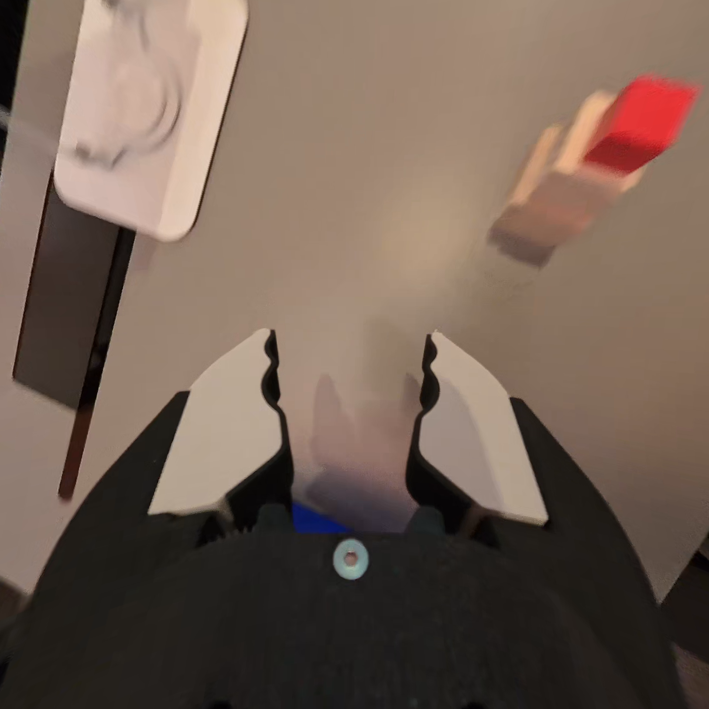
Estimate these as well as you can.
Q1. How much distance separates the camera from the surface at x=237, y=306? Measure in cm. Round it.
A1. 29 cm or so.

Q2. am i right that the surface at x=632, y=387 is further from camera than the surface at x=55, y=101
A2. Nope

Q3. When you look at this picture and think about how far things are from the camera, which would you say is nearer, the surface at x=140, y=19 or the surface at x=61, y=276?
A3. The surface at x=140, y=19 is the nearer one.

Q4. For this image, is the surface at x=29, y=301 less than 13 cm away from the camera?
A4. Nope

